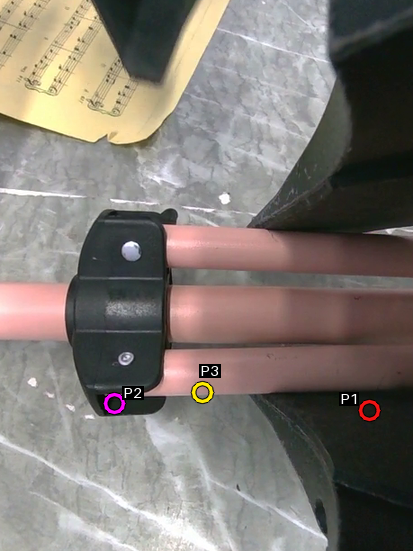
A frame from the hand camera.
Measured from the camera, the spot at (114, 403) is 11.5 centimetres away.
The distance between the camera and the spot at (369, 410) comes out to 9.7 centimetres.
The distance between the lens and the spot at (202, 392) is 11.0 centimetres.
